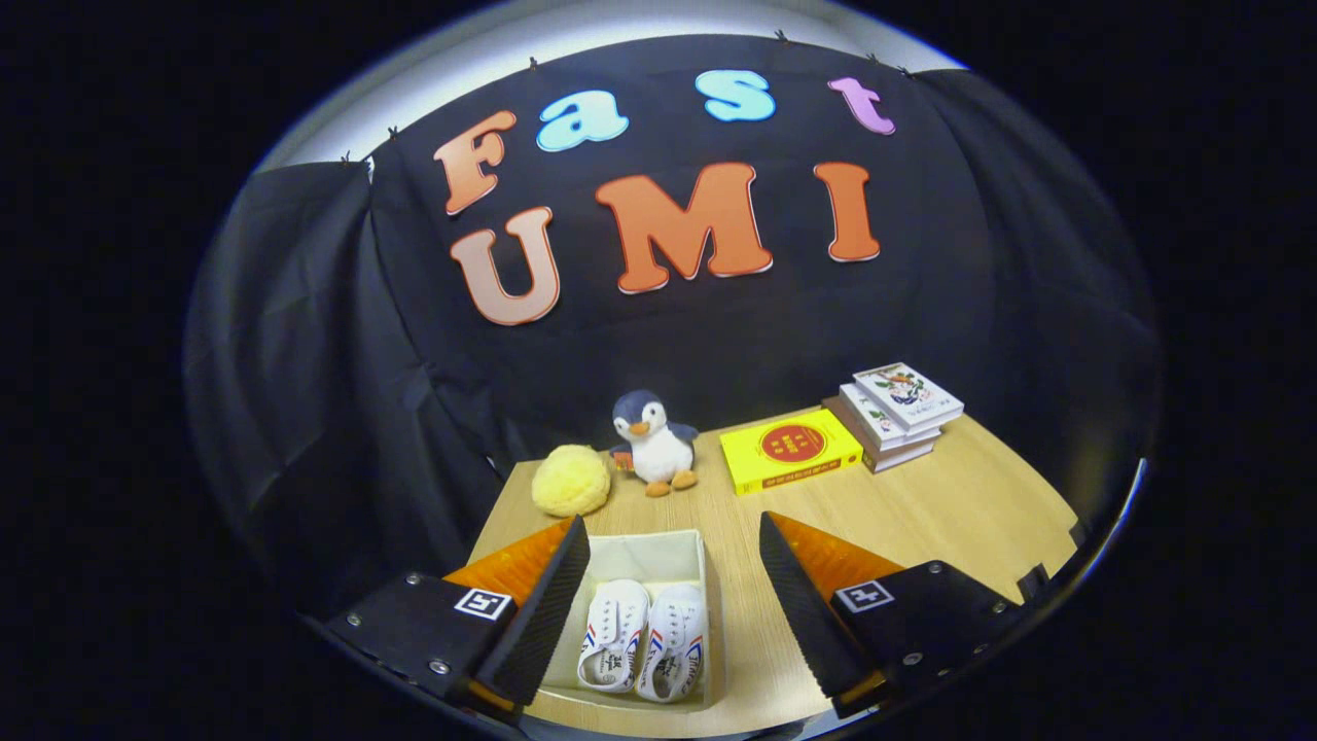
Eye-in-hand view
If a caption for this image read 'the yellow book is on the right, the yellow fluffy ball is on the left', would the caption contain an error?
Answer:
no
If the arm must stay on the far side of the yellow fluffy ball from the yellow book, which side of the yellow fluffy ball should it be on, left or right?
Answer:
left
